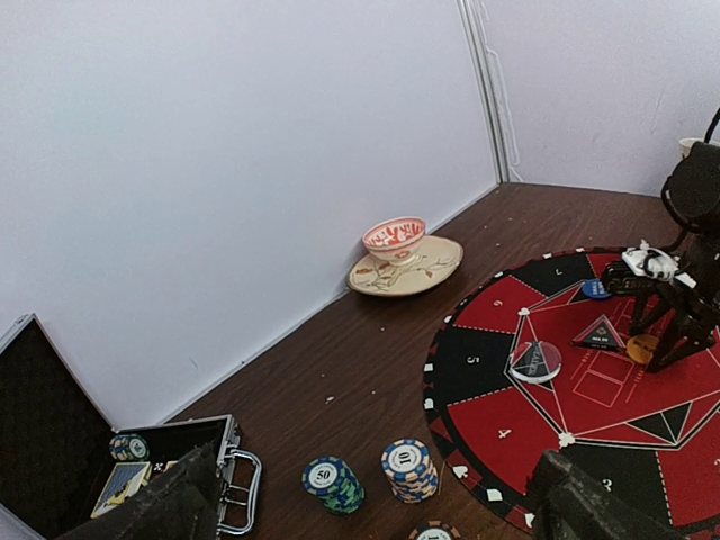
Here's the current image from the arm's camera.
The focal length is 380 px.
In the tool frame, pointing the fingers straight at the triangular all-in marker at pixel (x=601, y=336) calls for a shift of 27 cm to the right and 13 cm down.
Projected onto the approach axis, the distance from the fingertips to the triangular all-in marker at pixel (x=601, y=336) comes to 27 cm.
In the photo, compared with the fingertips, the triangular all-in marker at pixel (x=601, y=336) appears higher.
